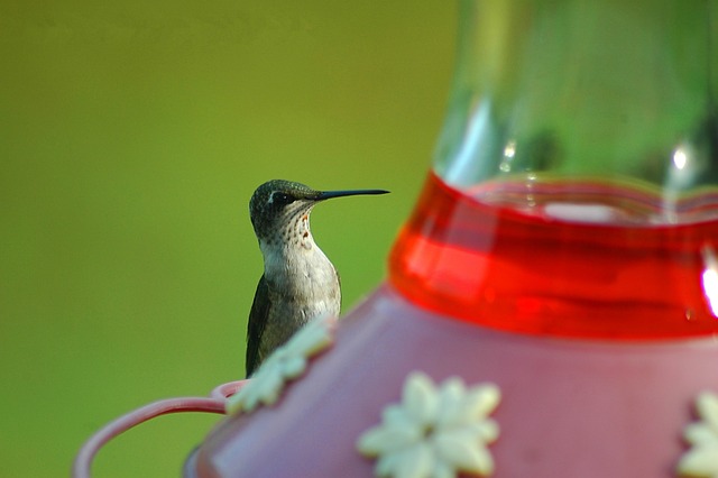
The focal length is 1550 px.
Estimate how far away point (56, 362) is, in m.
0.45
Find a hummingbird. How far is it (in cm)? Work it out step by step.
Pixel: (290, 267)
Edge pixels: (249, 375), (301, 184)
Size in the image = √((301 − 249)² + (375 − 184)²) = 198 px
True size ≈ 4.6 cm
Depth = focal length × true size / size in the image = 1550 × 4.6 / 198 = 36.0 cm
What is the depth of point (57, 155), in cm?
42.8
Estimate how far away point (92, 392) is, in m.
0.45
